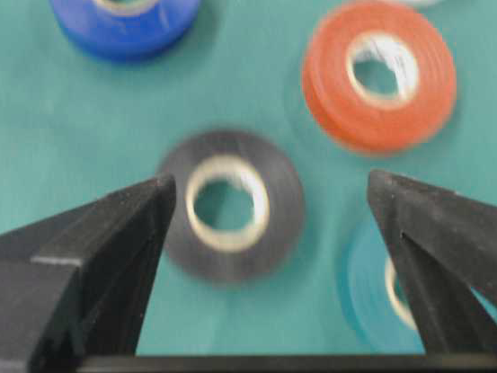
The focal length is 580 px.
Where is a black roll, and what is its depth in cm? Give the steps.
Position in the image: (230, 204)
Edges: (227, 130), (238, 281)
Size in pixels = sqrt((238 - 227)^2 + (281 - 130)^2) = 151 px
Real size ≈ 6.9 cm
Depth = focal length * real size / size in pixels = 580 * 6.9 / 151 = 26.5 cm
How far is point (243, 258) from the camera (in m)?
0.256
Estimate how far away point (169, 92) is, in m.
0.291
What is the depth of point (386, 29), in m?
0.294
